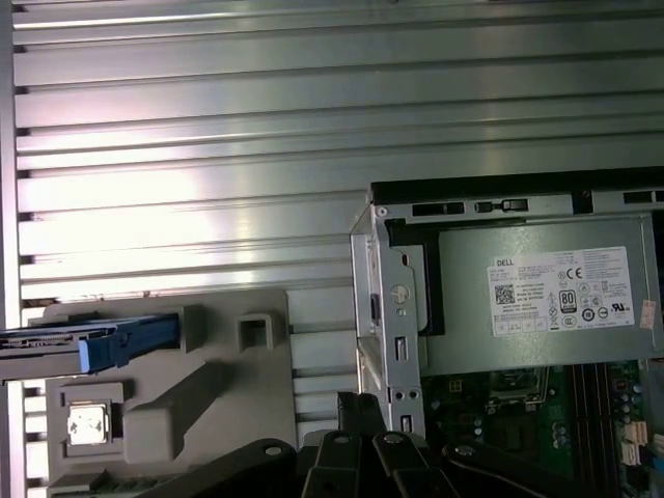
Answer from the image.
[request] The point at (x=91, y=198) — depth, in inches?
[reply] 14.8 in
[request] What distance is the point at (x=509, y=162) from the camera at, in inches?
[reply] 15.2 in
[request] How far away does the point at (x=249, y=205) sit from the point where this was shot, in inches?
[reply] 14.9 in
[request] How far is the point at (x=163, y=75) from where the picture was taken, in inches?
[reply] 15.1 in
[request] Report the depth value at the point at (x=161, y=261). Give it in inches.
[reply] 14.8 in
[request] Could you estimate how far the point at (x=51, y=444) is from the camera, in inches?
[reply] 13.9 in
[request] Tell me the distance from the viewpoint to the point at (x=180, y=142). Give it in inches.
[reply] 15.0 in
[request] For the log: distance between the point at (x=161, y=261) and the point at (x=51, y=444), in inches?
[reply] 7.2 in
